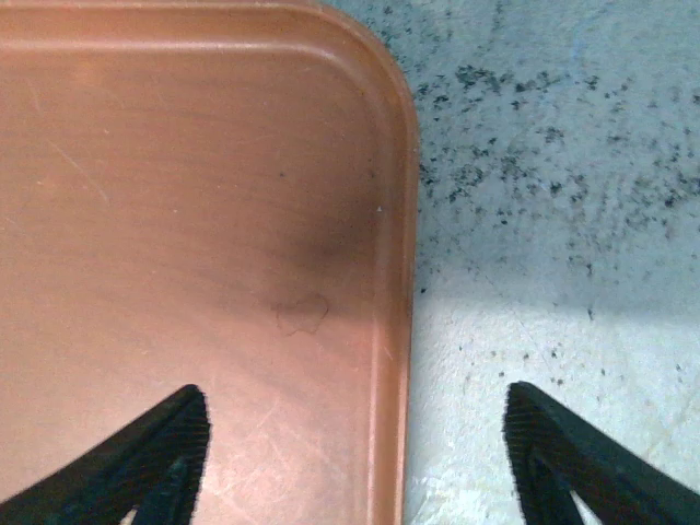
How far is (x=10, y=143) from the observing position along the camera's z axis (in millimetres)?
121

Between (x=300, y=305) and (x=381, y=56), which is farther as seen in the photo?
(x=300, y=305)

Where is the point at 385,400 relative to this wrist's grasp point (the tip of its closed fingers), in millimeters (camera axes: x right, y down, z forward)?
(9, 8, 29)

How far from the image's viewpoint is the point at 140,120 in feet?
0.39

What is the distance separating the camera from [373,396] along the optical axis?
0.415 feet

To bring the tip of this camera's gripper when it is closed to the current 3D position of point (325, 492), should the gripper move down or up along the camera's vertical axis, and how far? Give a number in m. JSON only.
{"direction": "down", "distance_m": 0.039}

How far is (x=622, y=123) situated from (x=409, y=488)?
122mm

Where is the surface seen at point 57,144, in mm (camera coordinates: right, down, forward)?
(-83, -33, 120)

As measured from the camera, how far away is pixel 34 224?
124mm

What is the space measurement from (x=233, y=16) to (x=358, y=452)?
12.5cm

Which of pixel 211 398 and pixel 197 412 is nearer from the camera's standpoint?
pixel 197 412

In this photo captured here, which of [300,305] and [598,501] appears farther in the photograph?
[300,305]

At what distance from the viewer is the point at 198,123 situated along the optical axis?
0.386ft

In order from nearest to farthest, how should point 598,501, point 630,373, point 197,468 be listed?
point 598,501, point 197,468, point 630,373

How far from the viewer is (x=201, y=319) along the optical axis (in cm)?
12.6

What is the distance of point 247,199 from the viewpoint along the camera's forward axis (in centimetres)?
12.0

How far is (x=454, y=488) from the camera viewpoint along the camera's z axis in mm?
131

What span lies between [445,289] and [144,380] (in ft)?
0.31

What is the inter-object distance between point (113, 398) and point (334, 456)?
0.230 feet

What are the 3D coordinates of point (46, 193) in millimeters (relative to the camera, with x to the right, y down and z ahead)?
(-87, -19, 122)

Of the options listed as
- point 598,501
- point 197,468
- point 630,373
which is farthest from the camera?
point 630,373

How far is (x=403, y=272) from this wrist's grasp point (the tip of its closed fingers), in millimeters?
38

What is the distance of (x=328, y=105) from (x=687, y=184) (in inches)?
3.90

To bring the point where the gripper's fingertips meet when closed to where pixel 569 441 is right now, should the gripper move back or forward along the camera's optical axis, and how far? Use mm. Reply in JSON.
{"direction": "back", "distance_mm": 26}

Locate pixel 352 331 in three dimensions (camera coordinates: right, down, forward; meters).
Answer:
(0.001, 0.021, 0.124)

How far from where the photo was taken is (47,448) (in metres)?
0.13
